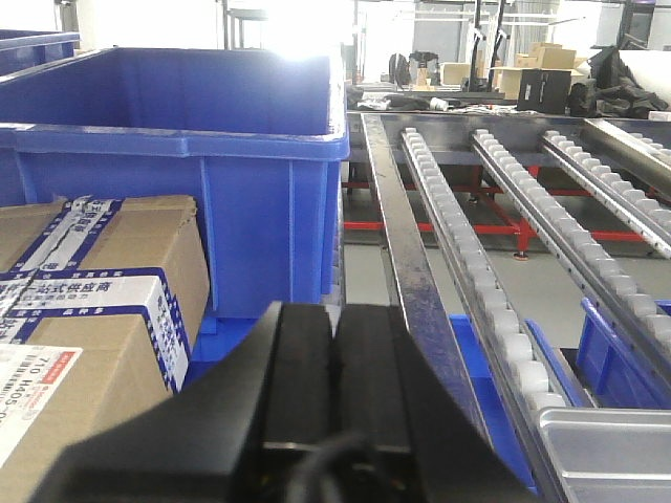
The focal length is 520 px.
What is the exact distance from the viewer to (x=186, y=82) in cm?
80.6

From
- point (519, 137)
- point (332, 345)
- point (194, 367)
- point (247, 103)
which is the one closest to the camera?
point (332, 345)

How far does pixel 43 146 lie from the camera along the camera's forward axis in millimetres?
377

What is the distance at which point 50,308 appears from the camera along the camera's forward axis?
11.76 inches

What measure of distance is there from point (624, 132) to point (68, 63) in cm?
97.9

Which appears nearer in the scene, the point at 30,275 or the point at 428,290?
the point at 30,275

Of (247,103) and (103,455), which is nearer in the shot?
(103,455)

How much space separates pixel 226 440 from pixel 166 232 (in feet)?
1.026

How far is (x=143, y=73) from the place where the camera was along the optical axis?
2.603 feet

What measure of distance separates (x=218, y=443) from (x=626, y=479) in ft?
1.261

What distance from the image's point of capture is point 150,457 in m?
0.061

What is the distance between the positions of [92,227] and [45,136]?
7.2cm

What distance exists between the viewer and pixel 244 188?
1.291ft

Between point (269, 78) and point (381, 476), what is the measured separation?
773mm

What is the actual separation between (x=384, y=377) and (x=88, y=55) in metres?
0.746

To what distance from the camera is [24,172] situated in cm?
39.2

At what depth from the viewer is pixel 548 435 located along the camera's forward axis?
33.8 cm

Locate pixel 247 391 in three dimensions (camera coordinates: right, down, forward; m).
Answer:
(-0.012, 0.026, 0.082)

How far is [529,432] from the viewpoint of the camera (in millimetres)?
366

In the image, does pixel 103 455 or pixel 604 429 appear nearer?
pixel 103 455

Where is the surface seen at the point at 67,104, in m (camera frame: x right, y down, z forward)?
(-0.304, -0.145, 0.626)

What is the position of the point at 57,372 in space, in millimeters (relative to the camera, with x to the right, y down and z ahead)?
(-131, 72, 259)

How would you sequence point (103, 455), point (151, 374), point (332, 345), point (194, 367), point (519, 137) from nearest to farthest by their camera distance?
point (103, 455), point (332, 345), point (151, 374), point (194, 367), point (519, 137)
